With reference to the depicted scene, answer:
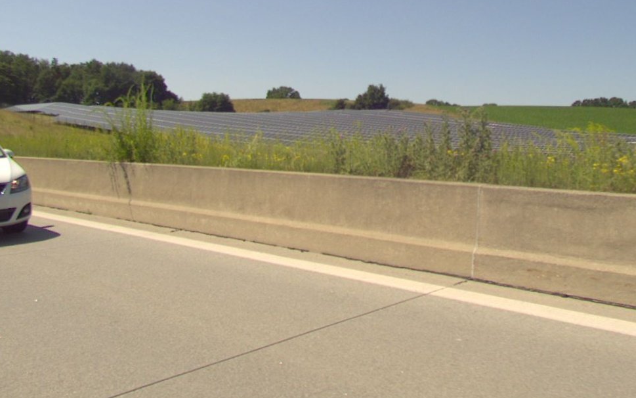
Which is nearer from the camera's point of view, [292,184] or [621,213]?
[621,213]

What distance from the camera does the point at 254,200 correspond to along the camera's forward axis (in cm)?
894

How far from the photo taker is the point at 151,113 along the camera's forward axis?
40.1 ft

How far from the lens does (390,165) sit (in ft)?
29.3

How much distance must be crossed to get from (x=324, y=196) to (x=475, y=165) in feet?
6.44

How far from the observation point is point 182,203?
10.1 metres

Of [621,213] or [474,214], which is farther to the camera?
[474,214]

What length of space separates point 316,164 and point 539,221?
4.88 meters

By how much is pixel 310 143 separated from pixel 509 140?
4.23 m

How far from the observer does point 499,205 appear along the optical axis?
631 centimetres

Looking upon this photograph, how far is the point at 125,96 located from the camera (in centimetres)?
1195

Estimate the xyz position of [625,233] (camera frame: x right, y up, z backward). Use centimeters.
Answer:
(260, -29, -541)

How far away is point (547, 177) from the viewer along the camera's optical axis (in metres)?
6.77

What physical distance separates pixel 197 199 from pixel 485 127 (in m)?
4.30

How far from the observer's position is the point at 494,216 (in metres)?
6.33

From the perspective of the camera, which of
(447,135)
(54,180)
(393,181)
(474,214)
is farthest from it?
(54,180)

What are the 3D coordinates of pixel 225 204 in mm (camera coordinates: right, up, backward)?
(-1280, -57, -9365)

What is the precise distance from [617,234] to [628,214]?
193 mm

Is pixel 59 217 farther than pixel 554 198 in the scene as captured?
Yes

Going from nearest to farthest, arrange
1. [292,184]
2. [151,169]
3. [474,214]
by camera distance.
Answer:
[474,214], [292,184], [151,169]

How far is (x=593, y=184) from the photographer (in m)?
6.26

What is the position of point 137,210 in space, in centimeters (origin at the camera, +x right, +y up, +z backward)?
(-289, -16, -1089)

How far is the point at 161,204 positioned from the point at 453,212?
17.9ft
